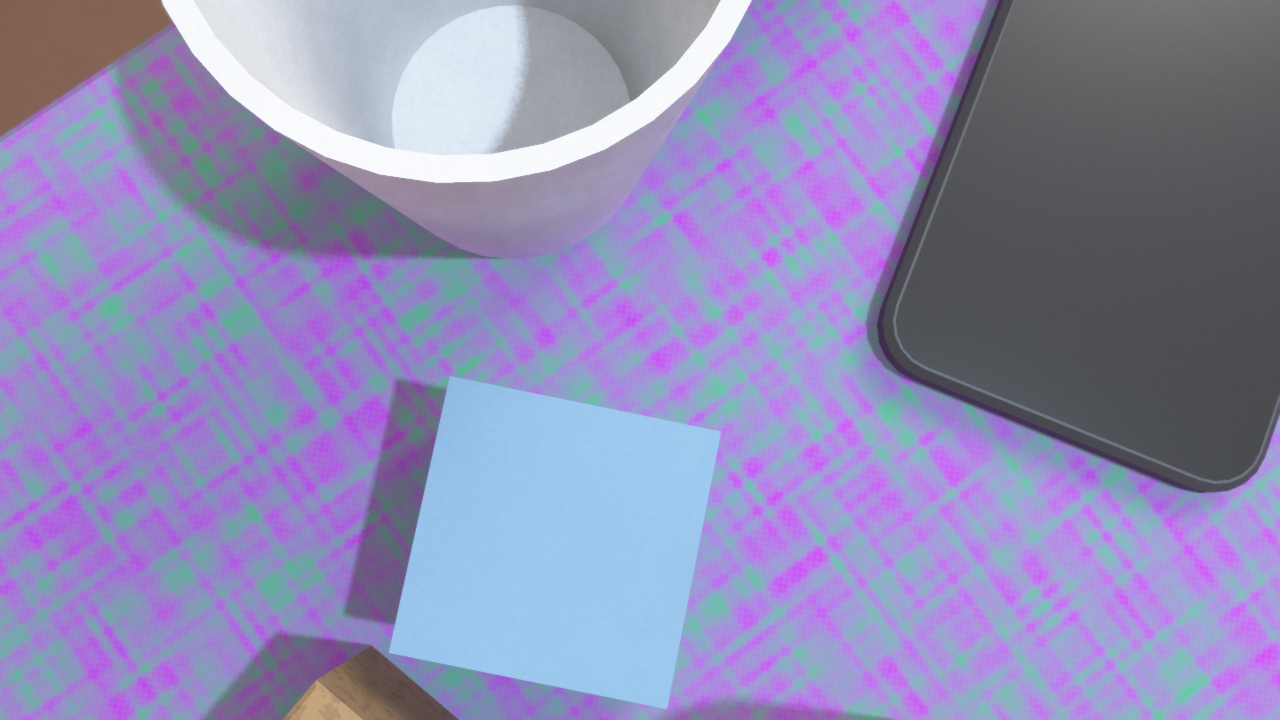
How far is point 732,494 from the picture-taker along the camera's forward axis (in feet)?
0.777

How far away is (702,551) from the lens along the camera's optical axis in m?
0.236

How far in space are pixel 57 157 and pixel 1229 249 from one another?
21.3cm

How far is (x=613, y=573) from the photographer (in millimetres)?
194

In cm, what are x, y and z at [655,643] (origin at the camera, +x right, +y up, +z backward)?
(0.2, -4.2, -19.3)

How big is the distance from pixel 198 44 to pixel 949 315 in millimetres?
140

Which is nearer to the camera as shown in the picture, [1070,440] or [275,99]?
[275,99]

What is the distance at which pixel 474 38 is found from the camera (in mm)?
241

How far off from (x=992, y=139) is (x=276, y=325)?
0.134 meters

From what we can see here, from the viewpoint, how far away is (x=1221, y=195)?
0.780ft

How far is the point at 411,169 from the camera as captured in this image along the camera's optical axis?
5.55 inches

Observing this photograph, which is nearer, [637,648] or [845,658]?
[637,648]

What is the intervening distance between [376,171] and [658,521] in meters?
0.076

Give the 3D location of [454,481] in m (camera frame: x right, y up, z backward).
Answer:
(-0.027, -0.018, -0.194)

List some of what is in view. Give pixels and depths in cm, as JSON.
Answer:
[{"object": "cube", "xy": [556, 542], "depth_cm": 19.4}]

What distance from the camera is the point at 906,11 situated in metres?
0.248

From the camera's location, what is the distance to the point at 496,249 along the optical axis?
0.221 m

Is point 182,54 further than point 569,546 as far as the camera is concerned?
Yes
